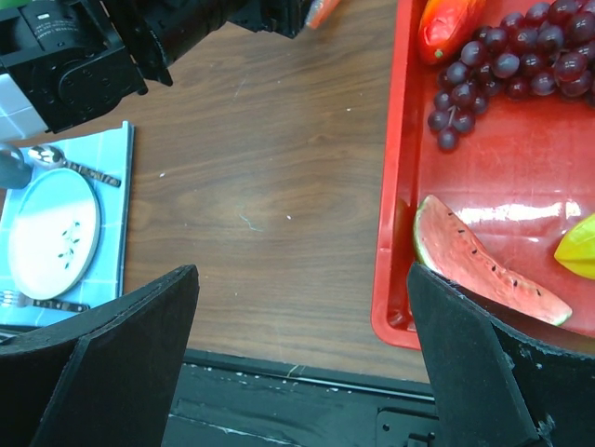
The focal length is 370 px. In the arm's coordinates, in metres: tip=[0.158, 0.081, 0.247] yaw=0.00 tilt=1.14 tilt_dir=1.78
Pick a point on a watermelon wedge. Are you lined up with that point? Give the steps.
Watermelon wedge: pixel (449, 249)
Spot straight below the gripper: (385, 291)
Offset right in the picture ≈ 0.048 m
Offset up in the picture ≈ 0.037 m
Picture right, in the arm's axes = (cos(yaw), sin(yaw)) = (cos(0.00), sin(0.00)) = (1.000, 0.000)
Picture up, in the arm's axes = (-sin(yaw), cos(yaw)) = (0.000, 1.000)
Move = offset right × picture right + offset up × picture up = 0.048 × (1.000, 0.000) + 0.037 × (0.000, 1.000) = (0.048, 0.037) m
New position = tip + move = (0.158, 0.081) + (0.048, 0.037) = (0.206, 0.118) m
Distance to move = √(0.048² + 0.037²) = 0.061 m
Lined up (within 0.02 m)? 0.061 ≥ 0.02, so no
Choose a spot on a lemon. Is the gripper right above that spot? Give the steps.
Lemon: pixel (575, 251)
Spot straight below the gripper: (385, 291)
Offset right in the picture ≈ 0.138 m
Offset up in the picture ≈ 0.028 m
Picture right, in the arm's axes = (cos(yaw), sin(yaw)) = (cos(0.00), sin(0.00)) = (1.000, 0.000)
Picture up, in the arm's axes = (-sin(yaw), cos(yaw)) = (0.000, 1.000)
Move = offset right × picture right + offset up × picture up = 0.138 × (1.000, 0.000) + 0.028 × (0.000, 1.000) = (0.138, 0.028) m
New position = tip + move = (0.158, 0.081) + (0.138, 0.028) = (0.296, 0.109) m
Distance to move = √(0.138² + 0.028²) = 0.141 m
Lined up (within 0.02 m)? 0.141 ≥ 0.02, so no
